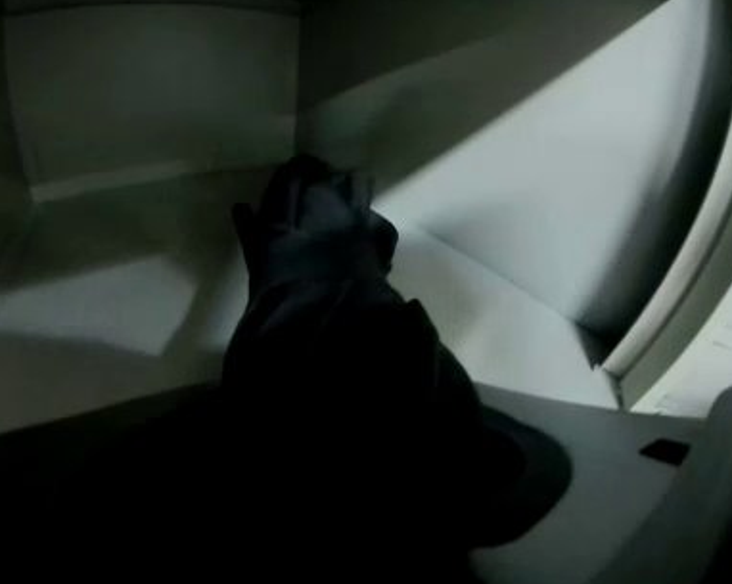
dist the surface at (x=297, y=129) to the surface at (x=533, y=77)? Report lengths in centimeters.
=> 28.0 centimeters
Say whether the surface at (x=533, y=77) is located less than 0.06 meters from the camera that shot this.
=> no
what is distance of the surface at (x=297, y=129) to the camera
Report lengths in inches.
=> 12.5 inches
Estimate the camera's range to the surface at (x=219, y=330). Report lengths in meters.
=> 0.129 meters
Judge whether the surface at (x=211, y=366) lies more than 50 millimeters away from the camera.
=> yes
